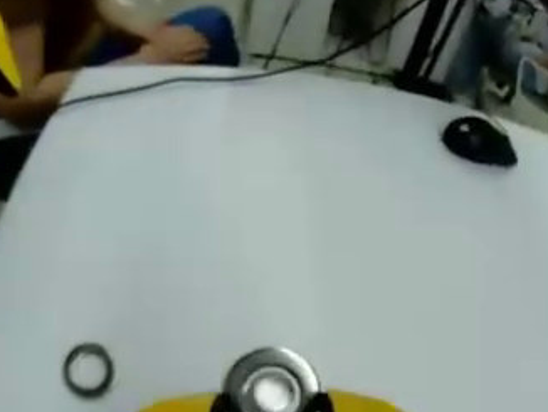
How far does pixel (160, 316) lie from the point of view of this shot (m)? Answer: 0.207 meters
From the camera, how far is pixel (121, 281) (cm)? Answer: 21.7 centimeters
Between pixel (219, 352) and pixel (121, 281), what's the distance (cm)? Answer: 8.0 centimeters
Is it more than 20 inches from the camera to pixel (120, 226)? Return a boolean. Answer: false
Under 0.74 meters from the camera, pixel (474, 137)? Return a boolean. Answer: true
